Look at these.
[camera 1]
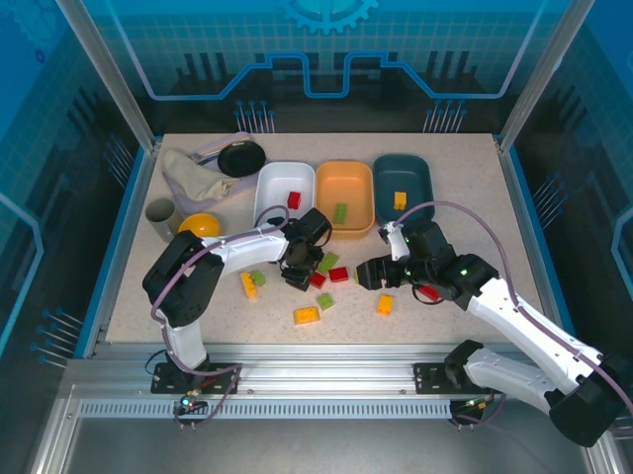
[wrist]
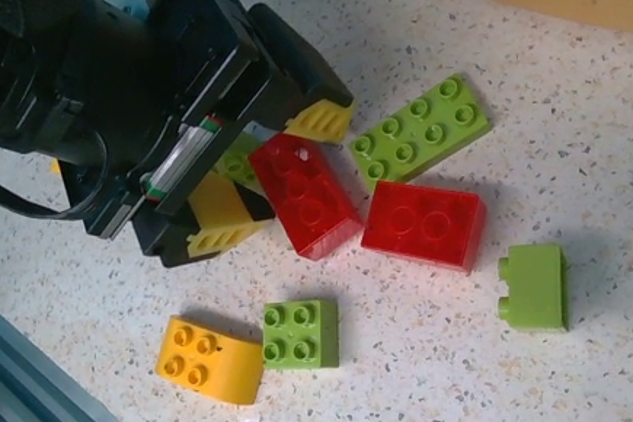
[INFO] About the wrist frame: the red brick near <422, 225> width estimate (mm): 32
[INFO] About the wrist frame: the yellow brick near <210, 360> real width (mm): 33
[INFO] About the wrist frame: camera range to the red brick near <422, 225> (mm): 249
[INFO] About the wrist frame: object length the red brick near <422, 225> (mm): 51
